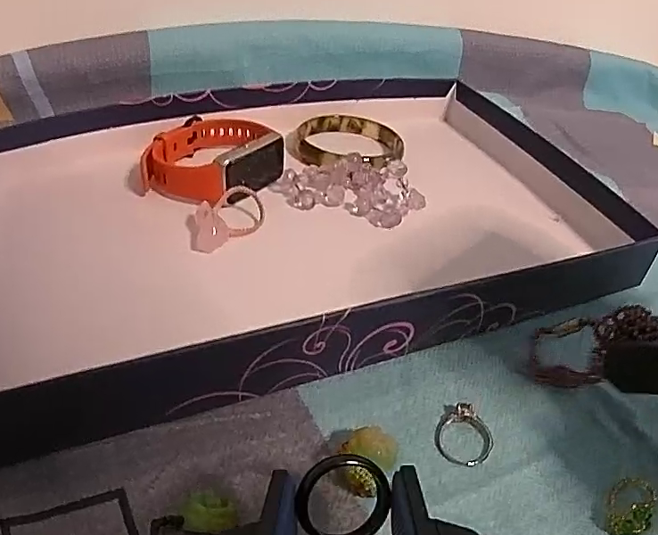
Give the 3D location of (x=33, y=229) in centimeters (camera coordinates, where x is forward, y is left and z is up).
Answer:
(22.6, 13.5, 2.1)

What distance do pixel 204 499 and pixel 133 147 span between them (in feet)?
0.683

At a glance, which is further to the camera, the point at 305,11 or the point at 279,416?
the point at 305,11

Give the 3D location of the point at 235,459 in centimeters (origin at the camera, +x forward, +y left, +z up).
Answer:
(15.2, 2.8, -5.6)

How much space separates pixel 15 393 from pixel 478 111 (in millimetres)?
310

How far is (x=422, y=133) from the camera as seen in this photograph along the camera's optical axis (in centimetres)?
34.2

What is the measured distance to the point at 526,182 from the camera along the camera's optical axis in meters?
0.310

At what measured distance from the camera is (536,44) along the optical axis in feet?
1.536

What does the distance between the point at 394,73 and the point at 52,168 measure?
10.69 inches

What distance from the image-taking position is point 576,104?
0.513 meters

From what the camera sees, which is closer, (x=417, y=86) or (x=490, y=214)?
(x=490, y=214)

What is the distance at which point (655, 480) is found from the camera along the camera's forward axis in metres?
0.158

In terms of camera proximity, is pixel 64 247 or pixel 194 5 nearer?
pixel 64 247

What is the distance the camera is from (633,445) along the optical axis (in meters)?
0.170

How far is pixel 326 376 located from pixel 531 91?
16.40 inches

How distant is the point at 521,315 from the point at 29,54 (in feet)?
1.093

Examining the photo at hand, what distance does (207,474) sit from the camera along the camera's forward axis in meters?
0.147

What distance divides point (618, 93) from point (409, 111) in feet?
1.087

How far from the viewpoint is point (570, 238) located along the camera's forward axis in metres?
0.270

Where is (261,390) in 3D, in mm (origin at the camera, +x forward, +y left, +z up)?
(168, 21, -38)

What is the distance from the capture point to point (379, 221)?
0.253 m

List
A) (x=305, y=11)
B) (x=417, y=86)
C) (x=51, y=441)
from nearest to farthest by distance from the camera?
1. (x=51, y=441)
2. (x=417, y=86)
3. (x=305, y=11)

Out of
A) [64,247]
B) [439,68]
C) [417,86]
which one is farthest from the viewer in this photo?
[439,68]
